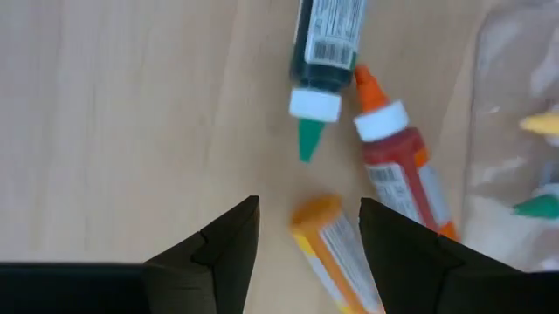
Prompt: What's the spacing between the jaw tips and the yellow bottle located at (331, 249)?
Response: It measures 5.8cm.

